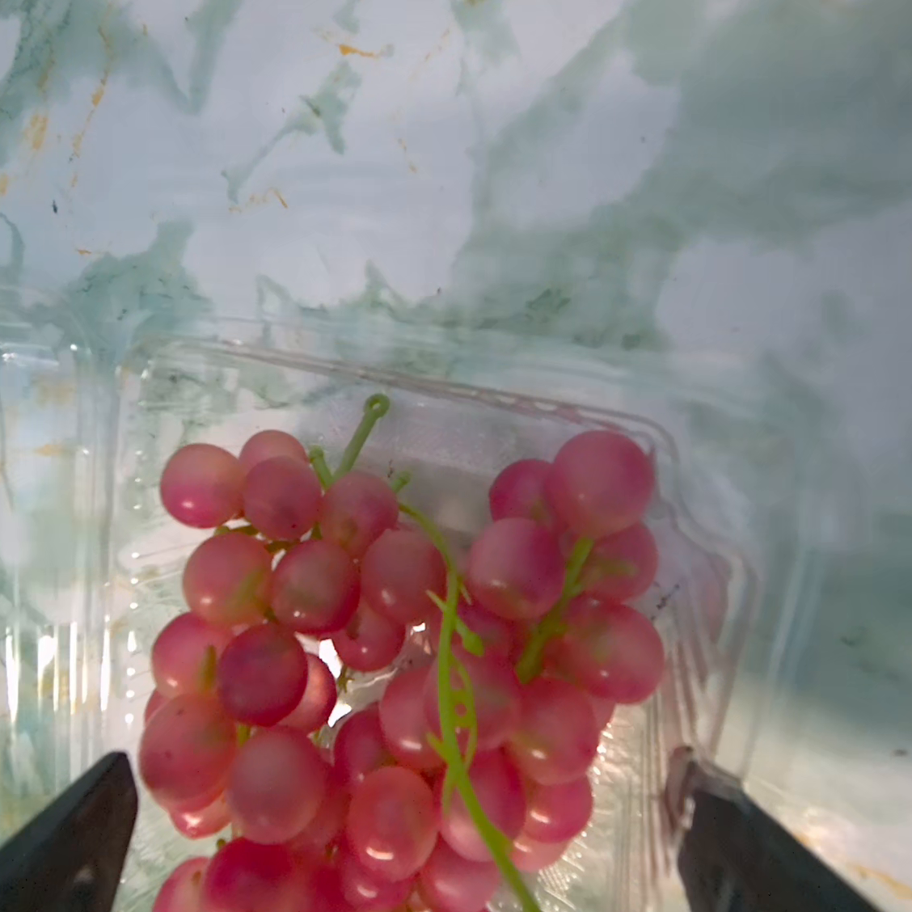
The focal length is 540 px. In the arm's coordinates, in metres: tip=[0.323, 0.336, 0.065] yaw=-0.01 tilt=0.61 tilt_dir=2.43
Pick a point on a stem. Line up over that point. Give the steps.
Stem: pixel (573, 582)
Going straight down, the gripper lands at: (404, 761)
Gap right in the picture ≈ 0.027 m
Gap up in the picture ≈ 0.031 m
Picture right, in the arm's axes = (cos(yaw), sin(yaw)) = (cos(-0.01), sin(-0.01)) = (1.000, -0.010)
Picture up, in the arm's axes = (-sin(yaw), cos(yaw)) = (0.010, 1.000)
Move = gap right * picture right + gap up * picture up = 0.027 * (1.000, -0.010) + 0.031 * (0.010, 1.000) = (0.027, 0.031) m
New position = tip + move = (0.323, 0.336) + (0.027, 0.031) = (0.350, 0.367) m
Distance to move = sqrt(0.027^2 + 0.031^2) = 0.041 m
Lined up before the move (within 0.02 m)? 0.041 >= 0.02, so no
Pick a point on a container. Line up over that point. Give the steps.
Container: pixel (492, 400)
Going straight down, the gripper lands at: (404, 761)
Gap right in the picture ≈ 0.001 m
Gap up in the picture ≈ 0.065 m
Picture right, in the arm's axes = (cos(yaw), sin(yaw)) = (cos(-0.01), sin(-0.01)) = (1.000, -0.010)
Picture up, in the arm's axes = (-sin(yaw), cos(yaw)) = (0.010, 1.000)
Move = gap right * picture right + gap up * picture up = 0.001 * (1.000, -0.010) + 0.065 * (0.010, 1.000) = (0.002, 0.065) m
New position = tip + move = (0.323, 0.336) + (0.002, 0.065) = (0.325, 0.401) m
Distance to move = sqrt(0.002^2 + 0.065^2) = 0.065 m
Lined up before the move (within 0.02 m)? 0.065 >= 0.02, so no
